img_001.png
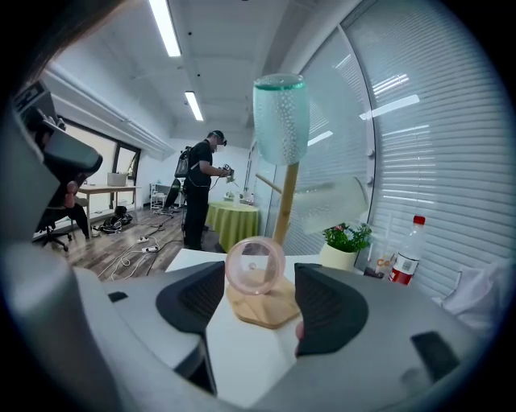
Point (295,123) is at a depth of 11 centimetres.
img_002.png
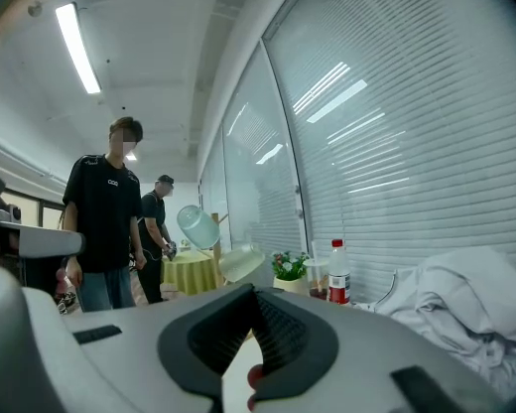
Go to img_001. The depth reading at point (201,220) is 151 centimetres.
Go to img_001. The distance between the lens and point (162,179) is 361 centimetres.
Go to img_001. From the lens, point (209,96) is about 260 centimetres away.
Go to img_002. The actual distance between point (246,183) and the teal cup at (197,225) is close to 91 centimetres.
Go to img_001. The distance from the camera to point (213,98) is 267 centimetres.
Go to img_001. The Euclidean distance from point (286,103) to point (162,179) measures 493 centimetres.
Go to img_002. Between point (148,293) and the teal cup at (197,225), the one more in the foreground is the teal cup at (197,225).
